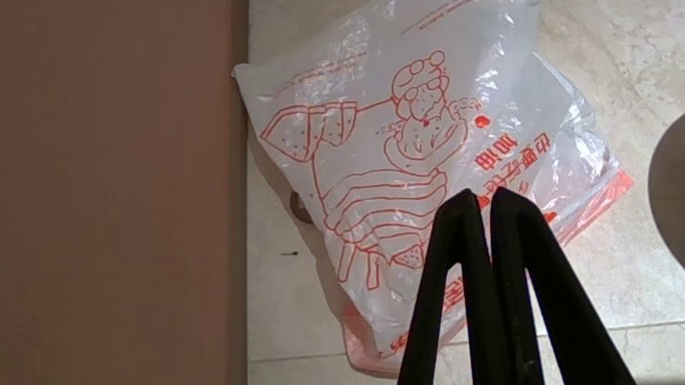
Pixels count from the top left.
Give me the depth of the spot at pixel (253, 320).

26.9 inches

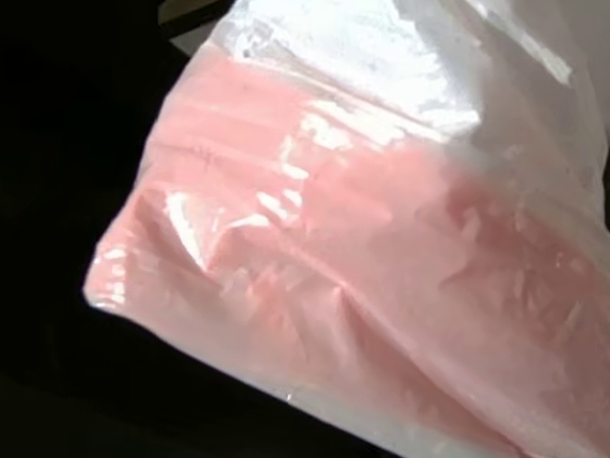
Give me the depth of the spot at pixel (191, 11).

21.4 inches

